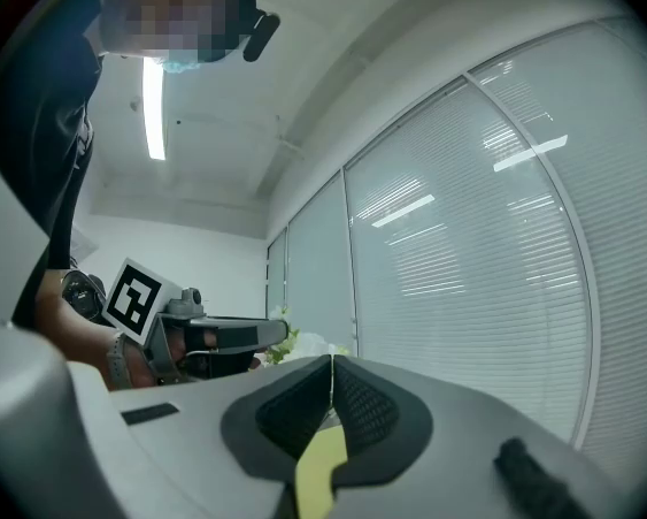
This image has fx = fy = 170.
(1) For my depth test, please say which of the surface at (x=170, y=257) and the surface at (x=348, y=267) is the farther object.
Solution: the surface at (x=170, y=257)
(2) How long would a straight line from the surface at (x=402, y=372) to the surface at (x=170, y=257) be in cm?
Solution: roughly 319 centimeters
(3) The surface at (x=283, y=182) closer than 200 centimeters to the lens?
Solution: nope
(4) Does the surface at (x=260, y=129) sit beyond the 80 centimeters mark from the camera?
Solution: yep
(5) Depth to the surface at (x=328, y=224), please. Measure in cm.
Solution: roughly 145 centimeters
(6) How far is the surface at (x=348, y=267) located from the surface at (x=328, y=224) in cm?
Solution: roughly 48 centimeters
